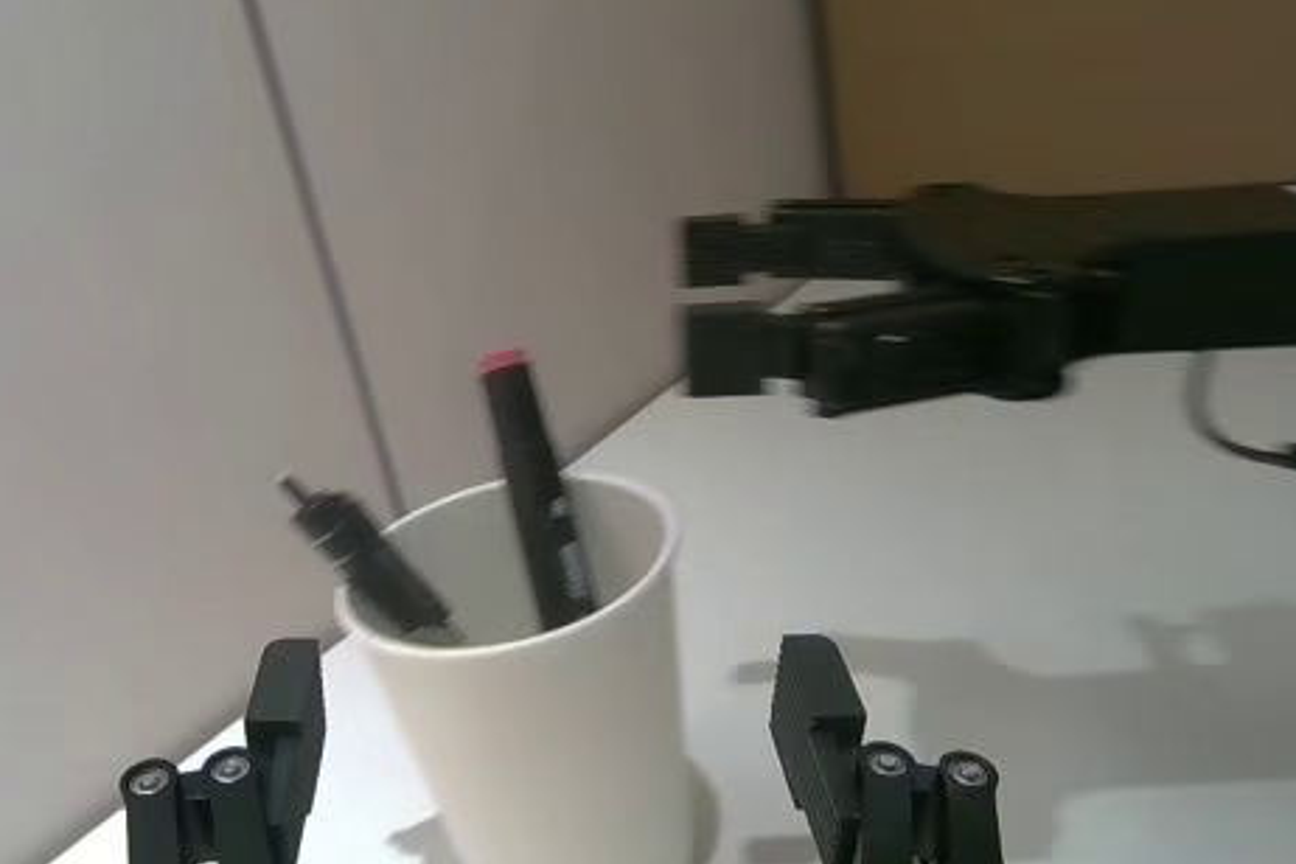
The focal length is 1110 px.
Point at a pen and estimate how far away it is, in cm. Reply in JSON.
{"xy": [528, 461], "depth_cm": 30.2}
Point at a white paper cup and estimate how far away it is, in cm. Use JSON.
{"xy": [542, 733], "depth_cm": 25.9}
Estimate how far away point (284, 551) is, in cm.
46.6
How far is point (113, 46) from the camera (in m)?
0.384
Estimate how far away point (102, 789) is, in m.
0.412
